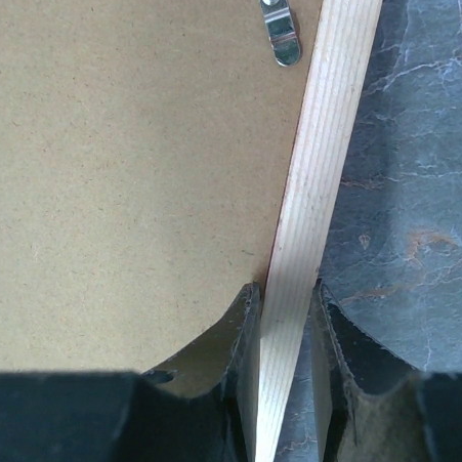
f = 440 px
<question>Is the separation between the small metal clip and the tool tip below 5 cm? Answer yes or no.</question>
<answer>No</answer>
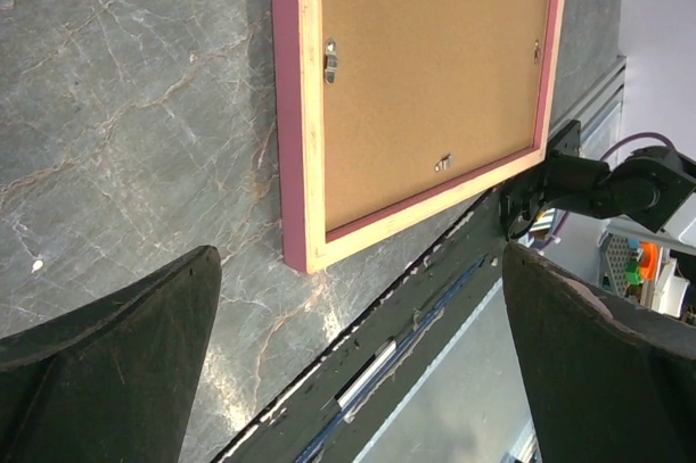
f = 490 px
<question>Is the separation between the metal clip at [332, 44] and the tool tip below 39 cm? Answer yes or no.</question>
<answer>Yes</answer>
